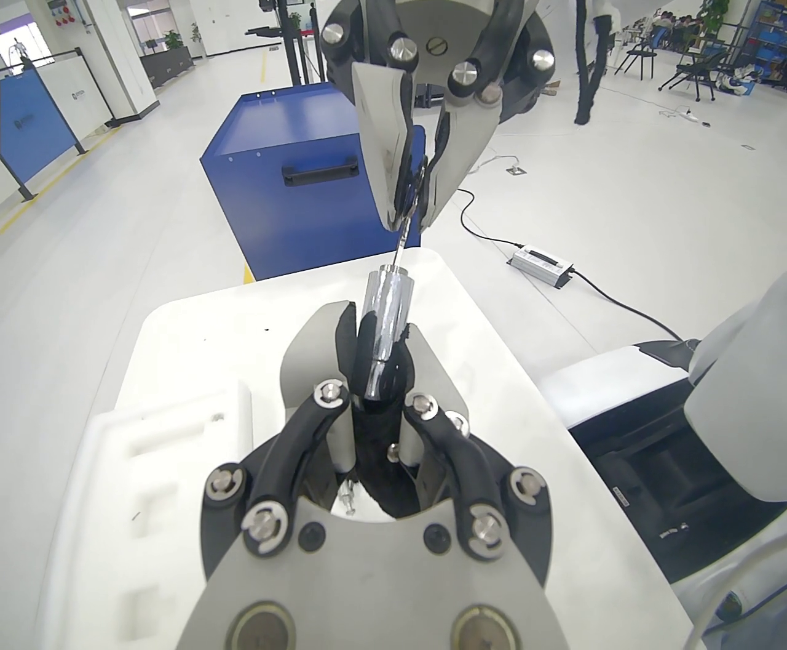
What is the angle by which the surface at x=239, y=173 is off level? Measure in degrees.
86
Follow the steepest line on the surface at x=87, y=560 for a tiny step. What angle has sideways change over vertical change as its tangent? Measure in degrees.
82
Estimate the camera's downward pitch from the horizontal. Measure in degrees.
46
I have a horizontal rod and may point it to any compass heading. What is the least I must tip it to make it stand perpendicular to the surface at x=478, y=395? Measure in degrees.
90
